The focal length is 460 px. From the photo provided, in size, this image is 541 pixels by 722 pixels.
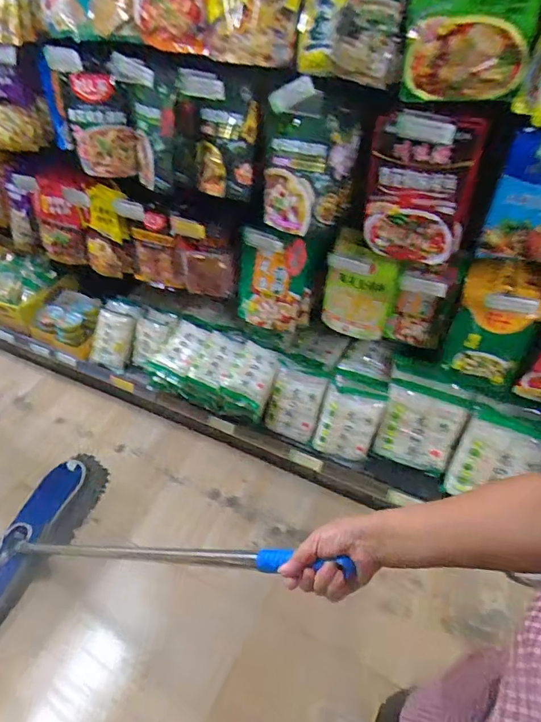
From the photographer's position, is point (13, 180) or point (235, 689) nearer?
point (235, 689)

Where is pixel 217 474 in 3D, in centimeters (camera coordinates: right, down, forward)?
(-18.9, 40.8, 164.2)

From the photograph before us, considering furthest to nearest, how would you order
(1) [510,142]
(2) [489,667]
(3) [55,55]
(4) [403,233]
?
(3) [55,55] → (4) [403,233] → (1) [510,142] → (2) [489,667]

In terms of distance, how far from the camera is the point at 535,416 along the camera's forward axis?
4.116 ft

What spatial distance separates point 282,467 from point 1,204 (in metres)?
1.49

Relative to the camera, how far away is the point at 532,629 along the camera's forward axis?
0.27 meters

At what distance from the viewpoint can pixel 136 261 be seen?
1606 mm

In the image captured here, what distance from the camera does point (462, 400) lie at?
1342 mm

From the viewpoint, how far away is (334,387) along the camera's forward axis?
1.45 m

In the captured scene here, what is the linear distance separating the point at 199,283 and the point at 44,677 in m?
1.17

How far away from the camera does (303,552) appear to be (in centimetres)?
51.4

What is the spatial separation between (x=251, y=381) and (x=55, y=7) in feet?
3.73

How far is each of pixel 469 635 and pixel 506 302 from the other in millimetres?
930

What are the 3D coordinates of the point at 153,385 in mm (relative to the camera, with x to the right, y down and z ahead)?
(-442, 93, 1719)

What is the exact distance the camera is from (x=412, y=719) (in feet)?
2.15

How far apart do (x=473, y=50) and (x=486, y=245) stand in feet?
1.25

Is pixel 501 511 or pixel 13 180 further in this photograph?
pixel 13 180

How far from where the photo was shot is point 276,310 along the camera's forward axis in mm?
1376

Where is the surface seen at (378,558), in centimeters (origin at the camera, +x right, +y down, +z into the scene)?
(11.4, 20.9, 48.4)

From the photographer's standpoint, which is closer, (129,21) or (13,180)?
(129,21)

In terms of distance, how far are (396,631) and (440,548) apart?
3.474 ft

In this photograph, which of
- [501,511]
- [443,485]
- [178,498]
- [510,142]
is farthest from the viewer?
[178,498]

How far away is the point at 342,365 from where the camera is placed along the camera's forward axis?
1487mm
